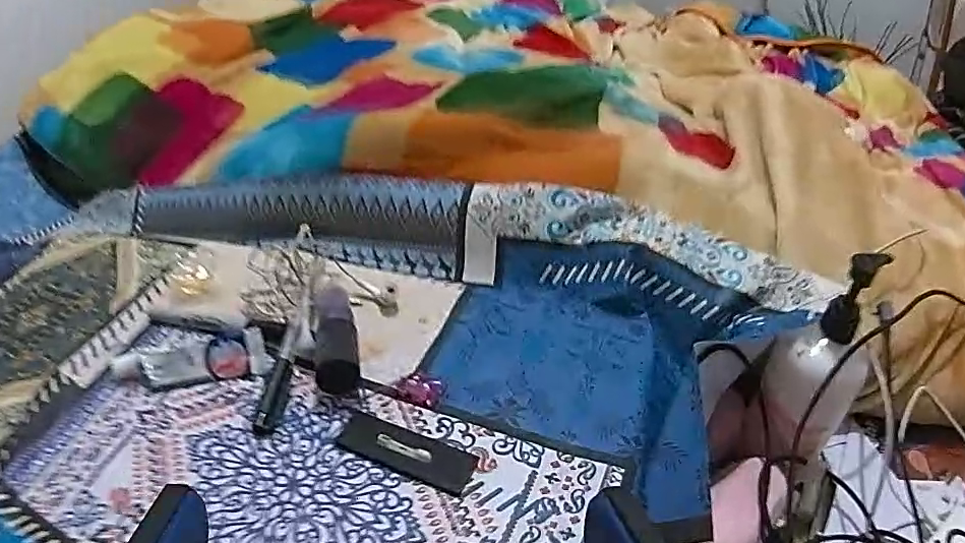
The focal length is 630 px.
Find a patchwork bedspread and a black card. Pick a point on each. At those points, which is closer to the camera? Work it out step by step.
Patchwork bedspread: at (806, 160), depth ≈ 46.1 cm
Black card: at (411, 454), depth ≈ 31.3 cm
Depths: 31.3 < 46.1
Closer: black card
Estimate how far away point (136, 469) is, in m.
0.323
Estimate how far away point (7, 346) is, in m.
0.419
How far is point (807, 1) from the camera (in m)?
1.415
